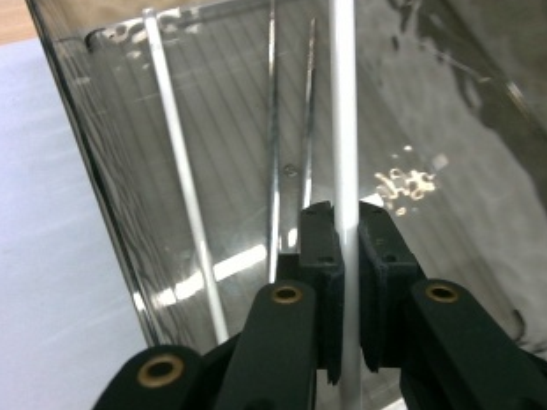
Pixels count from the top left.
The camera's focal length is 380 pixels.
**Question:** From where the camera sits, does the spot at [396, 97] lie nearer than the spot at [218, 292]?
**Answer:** no

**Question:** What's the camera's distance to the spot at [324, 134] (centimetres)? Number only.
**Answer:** 21.5

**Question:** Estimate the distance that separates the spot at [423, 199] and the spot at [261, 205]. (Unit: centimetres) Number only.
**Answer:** 8.8

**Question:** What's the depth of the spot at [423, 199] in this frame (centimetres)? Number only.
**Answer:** 20.2

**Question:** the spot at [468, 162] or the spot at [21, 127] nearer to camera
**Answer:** spot at [468, 162]

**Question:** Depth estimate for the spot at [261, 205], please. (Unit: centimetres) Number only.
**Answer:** 19.8

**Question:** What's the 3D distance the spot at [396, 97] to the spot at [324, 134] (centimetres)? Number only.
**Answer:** 4.7

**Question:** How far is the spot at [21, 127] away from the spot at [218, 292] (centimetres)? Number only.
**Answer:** 13.6

